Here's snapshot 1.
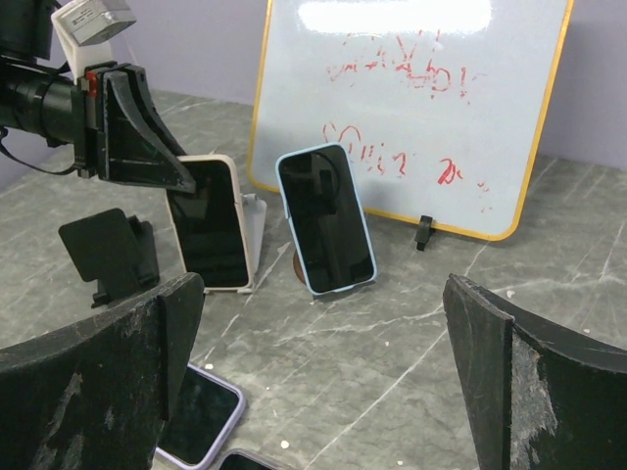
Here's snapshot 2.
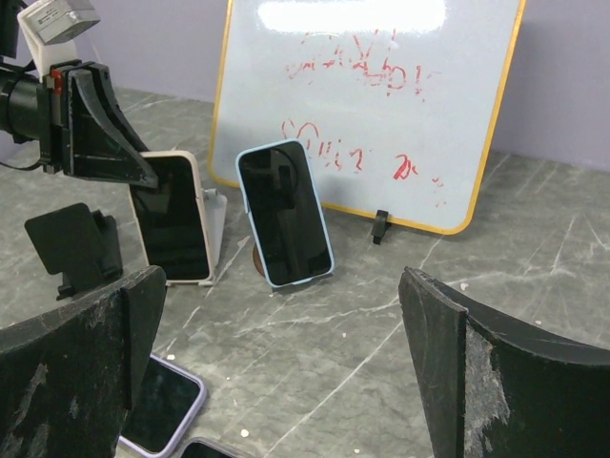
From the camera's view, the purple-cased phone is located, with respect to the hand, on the left.
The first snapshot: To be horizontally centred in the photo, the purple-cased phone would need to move right.
